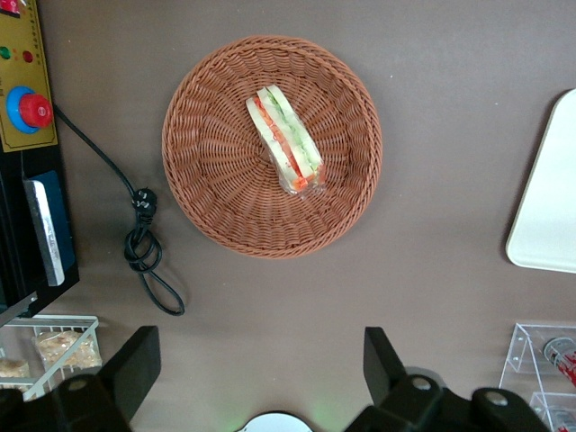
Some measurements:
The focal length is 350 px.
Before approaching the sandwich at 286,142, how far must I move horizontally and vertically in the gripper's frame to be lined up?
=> Right 0.4 in / up 4.0 in.
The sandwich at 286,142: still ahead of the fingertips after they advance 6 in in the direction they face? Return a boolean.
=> True
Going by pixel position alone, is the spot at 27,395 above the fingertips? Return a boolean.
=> False.
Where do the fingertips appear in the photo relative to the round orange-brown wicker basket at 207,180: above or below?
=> Below.
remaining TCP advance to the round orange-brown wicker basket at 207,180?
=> 14.7 in.
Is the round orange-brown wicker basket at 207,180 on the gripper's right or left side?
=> Left.
